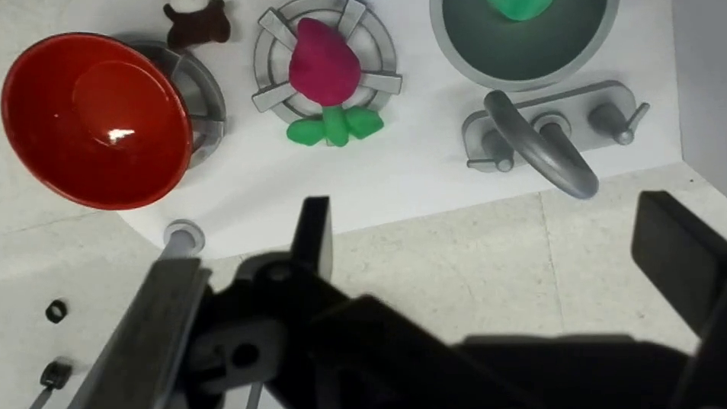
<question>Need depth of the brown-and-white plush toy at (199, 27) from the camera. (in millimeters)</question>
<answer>Around 495 mm.</answer>
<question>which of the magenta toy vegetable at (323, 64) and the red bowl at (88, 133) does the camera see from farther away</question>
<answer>The red bowl is further away.</answer>
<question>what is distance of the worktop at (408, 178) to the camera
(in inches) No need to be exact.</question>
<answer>That's 22 in.</answer>
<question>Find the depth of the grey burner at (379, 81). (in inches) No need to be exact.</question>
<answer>Maybe 20 in.</answer>
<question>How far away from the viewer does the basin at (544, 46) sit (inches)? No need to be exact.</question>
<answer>I'd estimate 20 in.</answer>
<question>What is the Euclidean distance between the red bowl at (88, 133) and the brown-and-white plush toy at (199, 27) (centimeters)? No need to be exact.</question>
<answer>About 16 cm.</answer>
